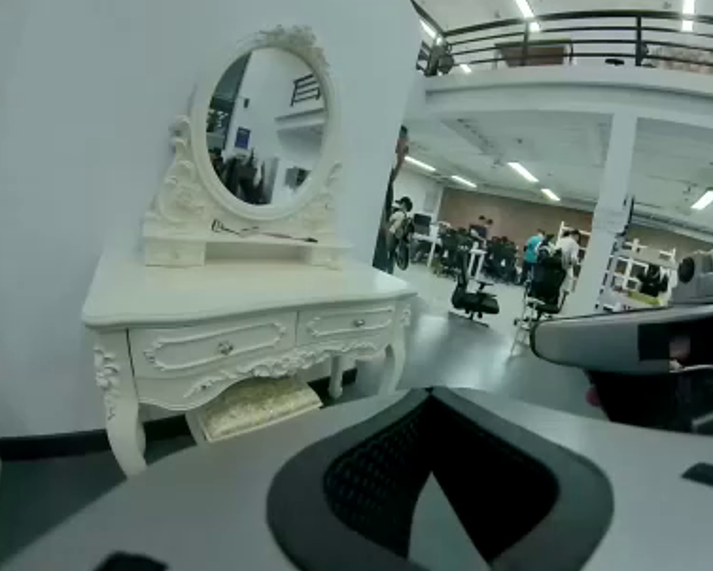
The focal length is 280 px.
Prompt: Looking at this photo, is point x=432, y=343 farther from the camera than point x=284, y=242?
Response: yes

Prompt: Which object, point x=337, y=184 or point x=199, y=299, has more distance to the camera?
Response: point x=337, y=184

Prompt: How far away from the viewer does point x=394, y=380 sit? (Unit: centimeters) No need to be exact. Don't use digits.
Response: one hundred fifteen centimetres

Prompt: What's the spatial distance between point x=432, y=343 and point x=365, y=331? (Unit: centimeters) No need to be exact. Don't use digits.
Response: one hundred seventy centimetres

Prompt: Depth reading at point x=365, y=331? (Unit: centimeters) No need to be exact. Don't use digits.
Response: ninety-four centimetres

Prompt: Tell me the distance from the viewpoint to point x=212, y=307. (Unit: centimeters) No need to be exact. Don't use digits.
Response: sixty-two centimetres

